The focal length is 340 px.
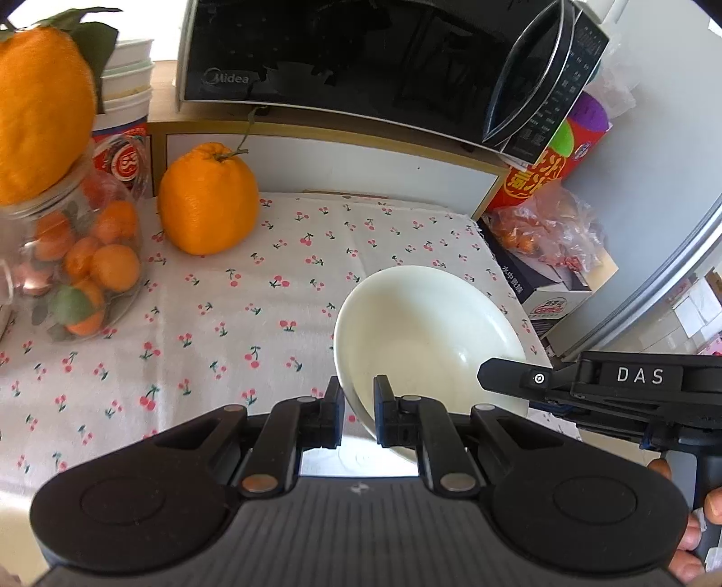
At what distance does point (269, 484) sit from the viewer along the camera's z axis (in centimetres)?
5.6

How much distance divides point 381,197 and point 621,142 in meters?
0.627

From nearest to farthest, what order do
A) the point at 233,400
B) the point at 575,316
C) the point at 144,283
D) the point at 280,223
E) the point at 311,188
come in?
the point at 233,400 → the point at 144,283 → the point at 280,223 → the point at 311,188 → the point at 575,316

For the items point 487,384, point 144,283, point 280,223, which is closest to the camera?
point 487,384

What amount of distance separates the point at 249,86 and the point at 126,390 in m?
0.265

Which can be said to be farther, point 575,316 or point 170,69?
point 575,316

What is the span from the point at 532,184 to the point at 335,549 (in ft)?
2.557

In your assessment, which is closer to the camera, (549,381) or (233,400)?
(549,381)

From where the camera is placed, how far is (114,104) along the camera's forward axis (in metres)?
0.180

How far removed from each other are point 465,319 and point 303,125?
0.908ft

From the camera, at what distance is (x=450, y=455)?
2.69 inches

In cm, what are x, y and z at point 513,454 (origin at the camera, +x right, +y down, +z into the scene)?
(3.6, 3.4, 6.6)

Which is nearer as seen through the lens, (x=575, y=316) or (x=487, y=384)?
(x=487, y=384)

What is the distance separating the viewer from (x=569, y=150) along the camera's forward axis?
42.1 centimetres

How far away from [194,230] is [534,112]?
15.67 inches

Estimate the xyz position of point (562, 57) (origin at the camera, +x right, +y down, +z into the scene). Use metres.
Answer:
(0.239, -0.290, 0.252)

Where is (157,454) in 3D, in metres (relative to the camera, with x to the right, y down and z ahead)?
(-0.045, 0.033, 0.060)

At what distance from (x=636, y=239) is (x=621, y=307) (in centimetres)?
16.6

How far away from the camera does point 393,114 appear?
12.05 inches

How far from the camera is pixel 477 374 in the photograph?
0.650 ft

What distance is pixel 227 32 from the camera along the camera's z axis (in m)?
0.186

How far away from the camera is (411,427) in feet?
0.341

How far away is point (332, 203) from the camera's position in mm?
390
